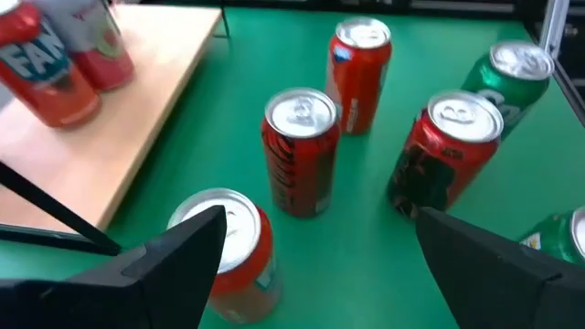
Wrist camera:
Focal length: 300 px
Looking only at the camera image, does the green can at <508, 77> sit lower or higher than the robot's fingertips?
Higher
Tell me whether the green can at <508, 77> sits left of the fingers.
No
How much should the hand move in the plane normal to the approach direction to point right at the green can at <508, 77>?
Right 17.2 centimeters and up 4.2 centimeters
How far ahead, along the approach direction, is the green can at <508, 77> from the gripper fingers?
16.6 centimeters
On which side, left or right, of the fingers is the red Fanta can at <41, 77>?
Left
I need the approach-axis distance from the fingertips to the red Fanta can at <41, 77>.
19.1 centimeters
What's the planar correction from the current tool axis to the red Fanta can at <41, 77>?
Left 25.0 centimeters and up 4.1 centimeters
